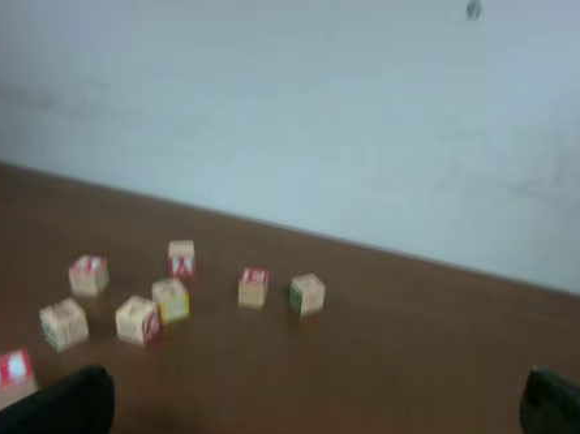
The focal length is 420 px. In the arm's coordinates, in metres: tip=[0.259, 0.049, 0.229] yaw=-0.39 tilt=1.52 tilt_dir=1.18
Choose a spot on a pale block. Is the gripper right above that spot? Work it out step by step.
Pale block: at (63, 317)
Going straight down, the gripper lands: below the picture
Offset right in the picture ≈ -0.225 m
Offset up in the picture ≈ 0.251 m
Picture right, in the arm's axes = (cos(yaw), sin(yaw)) = (cos(-0.39), sin(-0.39)) = (0.925, -0.380)
Picture up, in the arm's axes = (-sin(yaw), cos(yaw)) = (0.380, 0.925)
Move = offset right * picture right + offset up * picture up = -0.225 * (0.925, -0.380) + 0.251 * (0.380, 0.925) = (-0.113, 0.318) m
New position = tip + move = (0.259, 0.049) + (-0.113, 0.318) = (0.146, 0.367) m
Length of the move = sqrt((-0.113)^2 + 0.318^2) = 0.337 m
Lined up (within 0.02 m)? 0.337 >= 0.02, so no
